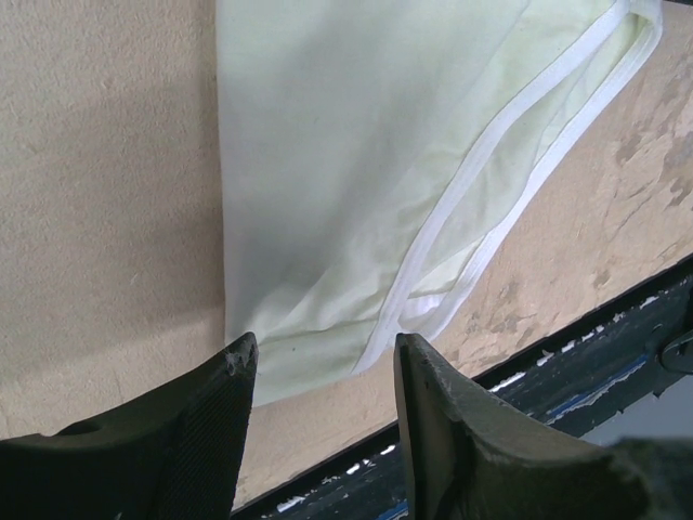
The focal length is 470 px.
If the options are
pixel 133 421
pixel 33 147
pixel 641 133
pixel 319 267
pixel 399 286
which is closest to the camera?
pixel 133 421

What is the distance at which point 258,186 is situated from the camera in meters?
0.144

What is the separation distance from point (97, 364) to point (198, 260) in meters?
0.048

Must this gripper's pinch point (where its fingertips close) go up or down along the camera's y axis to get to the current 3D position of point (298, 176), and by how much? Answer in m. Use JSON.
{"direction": "up", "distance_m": 0.053}

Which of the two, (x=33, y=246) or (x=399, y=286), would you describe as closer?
(x=33, y=246)

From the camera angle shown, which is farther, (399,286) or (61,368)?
(399,286)

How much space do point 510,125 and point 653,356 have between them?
0.853 ft

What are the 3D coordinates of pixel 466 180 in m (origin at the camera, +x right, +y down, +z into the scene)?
(0.047, -0.031, 0.180)

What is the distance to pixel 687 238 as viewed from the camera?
0.284 m

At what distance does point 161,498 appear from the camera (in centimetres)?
7.6

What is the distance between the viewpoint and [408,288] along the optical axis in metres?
0.195

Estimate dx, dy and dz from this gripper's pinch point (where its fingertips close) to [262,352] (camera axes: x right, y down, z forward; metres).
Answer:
(-0.028, 0.008, 0.028)

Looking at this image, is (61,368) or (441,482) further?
(61,368)

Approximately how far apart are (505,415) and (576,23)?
0.146 meters

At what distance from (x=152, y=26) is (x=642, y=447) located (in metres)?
0.126

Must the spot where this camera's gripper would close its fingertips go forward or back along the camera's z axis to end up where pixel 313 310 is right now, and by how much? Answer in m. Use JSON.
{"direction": "forward", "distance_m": 0.030}

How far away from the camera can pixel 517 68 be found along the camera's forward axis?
6.41 inches

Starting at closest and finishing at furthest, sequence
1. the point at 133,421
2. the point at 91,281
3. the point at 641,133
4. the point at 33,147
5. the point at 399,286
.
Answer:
the point at 133,421, the point at 33,147, the point at 91,281, the point at 399,286, the point at 641,133

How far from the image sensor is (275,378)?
0.604 ft

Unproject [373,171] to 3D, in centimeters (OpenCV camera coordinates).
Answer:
(0.9, -3.0, 16.0)

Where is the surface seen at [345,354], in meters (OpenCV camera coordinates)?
(0.000, 0.040, 0.196)

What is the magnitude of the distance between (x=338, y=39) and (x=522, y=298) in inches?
6.42

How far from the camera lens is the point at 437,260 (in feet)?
0.641

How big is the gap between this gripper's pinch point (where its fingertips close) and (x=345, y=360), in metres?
0.052

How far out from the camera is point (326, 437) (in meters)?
0.224

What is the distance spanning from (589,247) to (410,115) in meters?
0.143

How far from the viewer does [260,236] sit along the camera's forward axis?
153 millimetres
